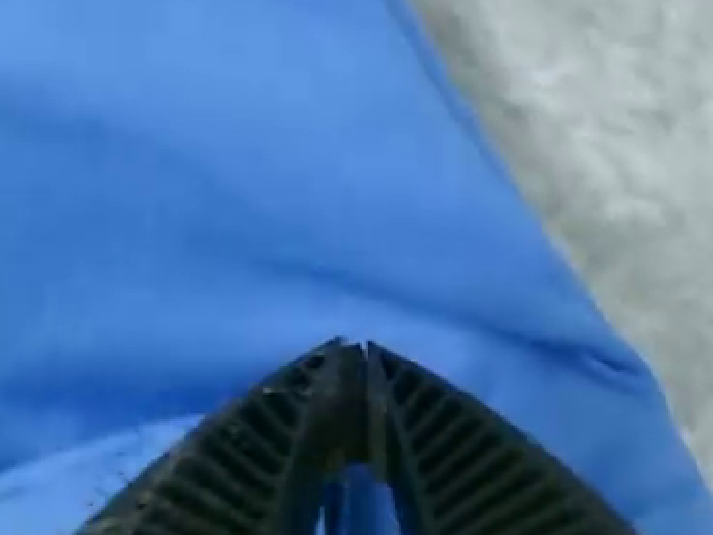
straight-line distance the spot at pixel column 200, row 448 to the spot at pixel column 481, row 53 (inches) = 3.7
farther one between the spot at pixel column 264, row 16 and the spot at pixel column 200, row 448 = spot at pixel column 264, row 16
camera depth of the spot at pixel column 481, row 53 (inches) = 6.5
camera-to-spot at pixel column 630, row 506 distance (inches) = 7.1
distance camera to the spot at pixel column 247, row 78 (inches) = 6.1
